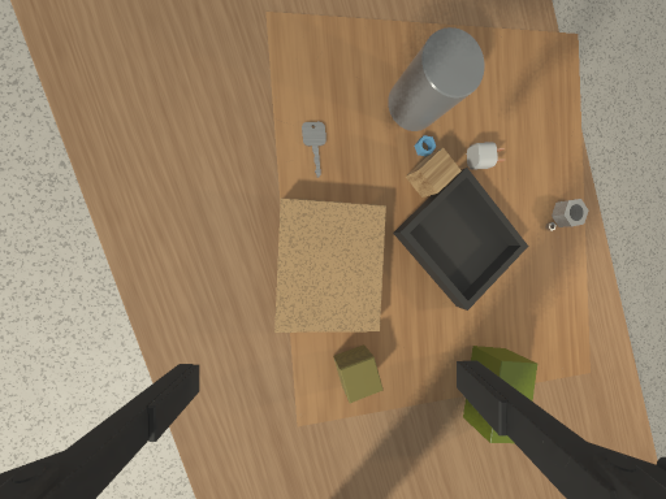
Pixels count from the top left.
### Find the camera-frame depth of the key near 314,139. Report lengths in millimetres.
315 millimetres, roughly.

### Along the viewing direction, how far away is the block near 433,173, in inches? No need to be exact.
I'd say 12 inches.

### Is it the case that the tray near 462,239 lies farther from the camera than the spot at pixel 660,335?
No

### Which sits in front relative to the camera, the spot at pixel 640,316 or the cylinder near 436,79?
The cylinder near 436,79 is nearer.

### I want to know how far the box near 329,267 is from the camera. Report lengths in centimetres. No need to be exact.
Roughly 30 centimetres.

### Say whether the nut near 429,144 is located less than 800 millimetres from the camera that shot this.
Yes

